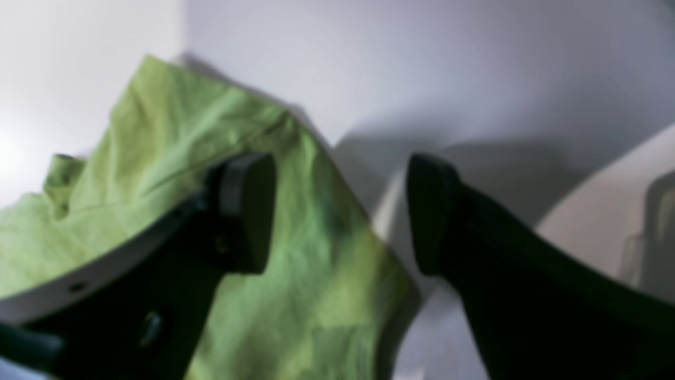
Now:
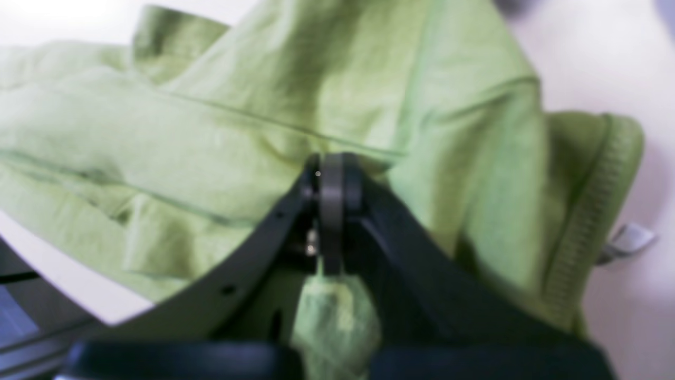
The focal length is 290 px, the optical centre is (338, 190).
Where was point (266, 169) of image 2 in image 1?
out of view
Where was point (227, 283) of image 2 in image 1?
on the gripper
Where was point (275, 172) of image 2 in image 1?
out of view
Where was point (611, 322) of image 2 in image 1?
out of view
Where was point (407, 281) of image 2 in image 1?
on the gripper
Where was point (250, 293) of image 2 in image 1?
on the gripper
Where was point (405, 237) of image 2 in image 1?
on the gripper
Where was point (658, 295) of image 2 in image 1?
out of view
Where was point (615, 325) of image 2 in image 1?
out of view
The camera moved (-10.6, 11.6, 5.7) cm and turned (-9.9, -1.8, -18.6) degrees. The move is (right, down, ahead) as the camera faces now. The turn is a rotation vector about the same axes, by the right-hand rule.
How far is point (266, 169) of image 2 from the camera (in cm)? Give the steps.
In image 1: out of view, so can't triangulate
Estimated depth: about 12.8 cm
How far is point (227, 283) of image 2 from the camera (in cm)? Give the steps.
In image 1: it moves with the camera, so can't triangulate
Estimated depth: about 6.0 cm
